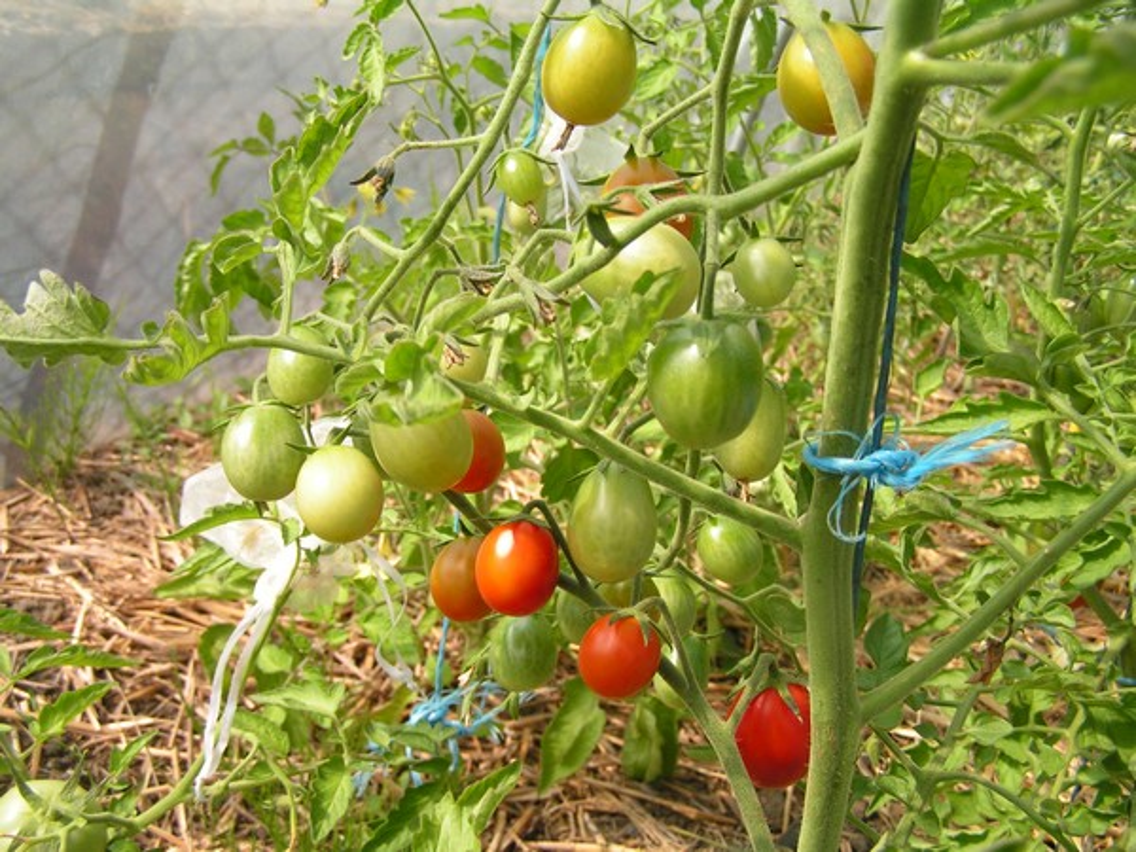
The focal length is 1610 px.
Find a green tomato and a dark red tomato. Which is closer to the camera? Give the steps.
Green tomato: pixel (705, 381), depth ≈ 45.3 cm
Dark red tomato: pixel (775, 737), depth ≈ 58.3 cm
Comparison: 45.3 < 58.3
Answer: green tomato
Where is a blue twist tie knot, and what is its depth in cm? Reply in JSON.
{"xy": [896, 462], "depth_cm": 47.3}
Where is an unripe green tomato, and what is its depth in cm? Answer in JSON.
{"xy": [646, 260], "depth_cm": 48.7}
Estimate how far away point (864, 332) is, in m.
0.465
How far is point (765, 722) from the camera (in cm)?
58.5
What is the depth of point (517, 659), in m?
0.615
